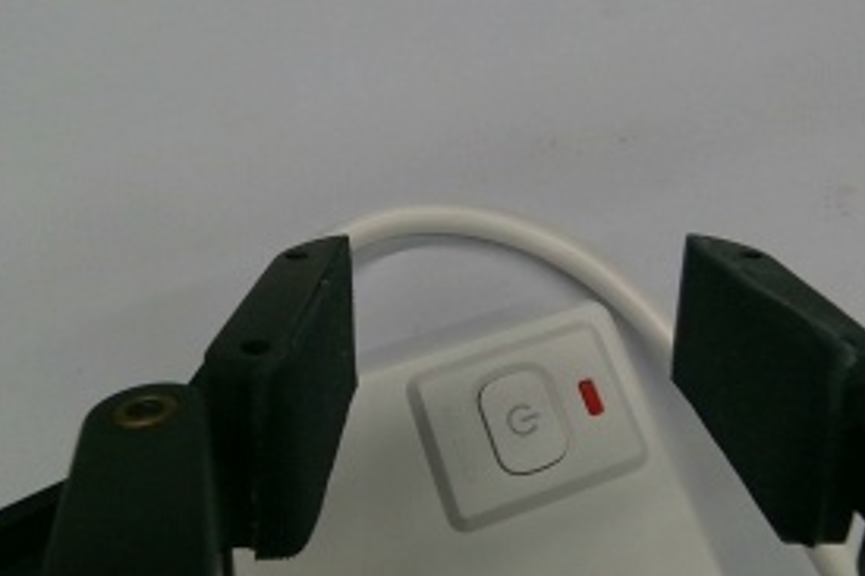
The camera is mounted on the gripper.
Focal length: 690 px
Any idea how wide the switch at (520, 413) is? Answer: roughly 0.012 meters
